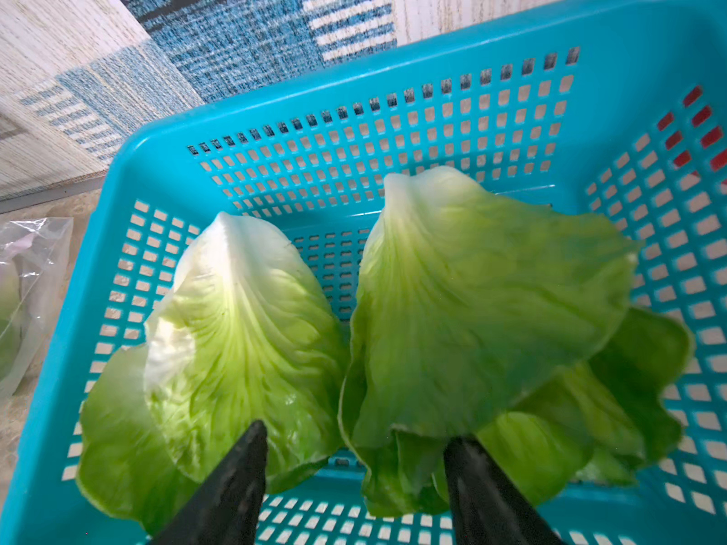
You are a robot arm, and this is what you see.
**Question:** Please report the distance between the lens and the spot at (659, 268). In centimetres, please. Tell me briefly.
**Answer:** About 15.6 cm.

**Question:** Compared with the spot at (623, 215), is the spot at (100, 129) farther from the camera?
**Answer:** Yep.

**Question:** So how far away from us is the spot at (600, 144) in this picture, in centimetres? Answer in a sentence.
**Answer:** The spot at (600, 144) sits about 18.9 cm away.

